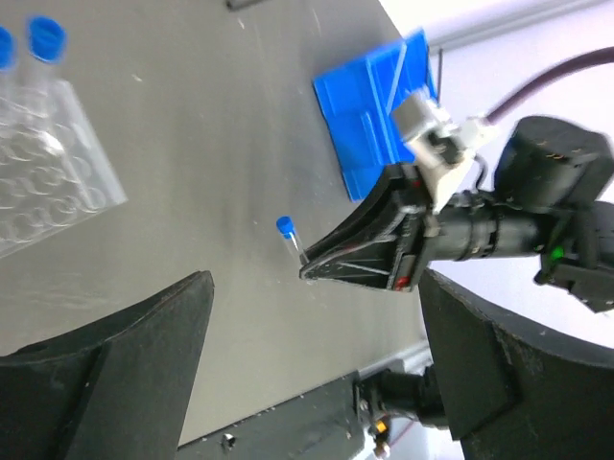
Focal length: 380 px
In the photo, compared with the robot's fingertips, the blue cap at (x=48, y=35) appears higher.
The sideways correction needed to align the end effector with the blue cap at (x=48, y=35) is 11.2cm left.
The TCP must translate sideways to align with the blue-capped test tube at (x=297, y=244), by 1.5cm left.
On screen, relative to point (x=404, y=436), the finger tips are higher.
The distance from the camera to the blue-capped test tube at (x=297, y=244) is 34.7cm.
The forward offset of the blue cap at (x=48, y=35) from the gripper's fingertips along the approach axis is 7.9cm.
